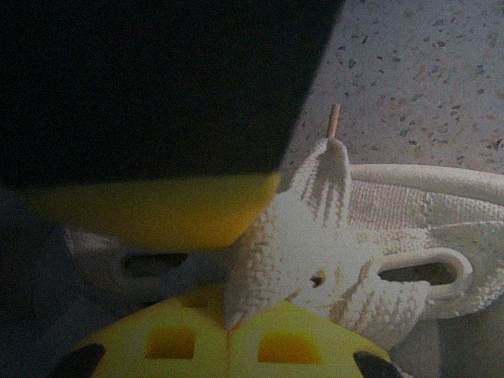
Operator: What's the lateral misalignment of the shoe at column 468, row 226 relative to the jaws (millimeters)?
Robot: From here, 56mm right.
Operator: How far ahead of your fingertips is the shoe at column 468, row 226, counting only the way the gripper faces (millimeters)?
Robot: 9mm from the fingertips.
